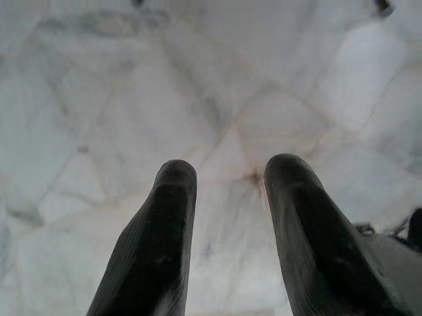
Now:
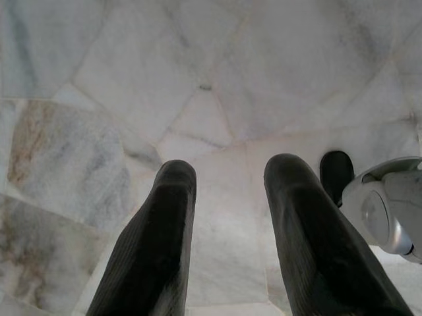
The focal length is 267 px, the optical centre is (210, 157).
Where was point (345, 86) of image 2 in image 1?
[199, 148]
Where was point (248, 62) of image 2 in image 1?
[118, 128]
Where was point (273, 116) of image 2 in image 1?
[140, 174]
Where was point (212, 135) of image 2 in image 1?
[88, 193]
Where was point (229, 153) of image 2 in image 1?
[102, 209]
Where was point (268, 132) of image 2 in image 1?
[136, 189]
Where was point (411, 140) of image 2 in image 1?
[255, 195]
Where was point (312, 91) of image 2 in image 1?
[172, 153]
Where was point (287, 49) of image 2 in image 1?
[150, 117]
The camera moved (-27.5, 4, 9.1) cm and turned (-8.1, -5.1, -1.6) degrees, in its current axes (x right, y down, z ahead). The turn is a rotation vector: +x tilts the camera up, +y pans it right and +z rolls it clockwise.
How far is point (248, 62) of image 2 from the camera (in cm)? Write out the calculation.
Match in image 1: (118, 128)
Lens distortion: small
Without the rotation = (118, 128) rotated by (8.1, 5.1, 1.6) degrees = (143, 88)
Shift in x = 143 - 248 = -105 px
Pixels from centre = 143 - 210 = -67 px
Depth = (focal length * move right - pixels from centre * move ahead) / shift = (267 * (-27.5) - (-67) * 9.1) / (-105) = (-7342.5 - (-609.7)) / (-105) = -6732.8 / (-105) = 64.1 cm
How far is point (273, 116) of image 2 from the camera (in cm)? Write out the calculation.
Match in image 1: (140, 174)
Lens distortion: small
Without the rotation = (140, 174) rotated by (8.1, 5.1, 1.6) degrees = (165, 135)
Shift in x = 165 - 273 = -108 px
Pixels from centre = 165 - 210 = -45 px
Depth = (focal length * move right - pixels from centre * move ahead) / shift = (267 * (-27.5) - (-45) * 9.1) / (-108) = (-7342.5 - (-409.5)) / (-108) = -6933 / (-108) = 64.2 cm
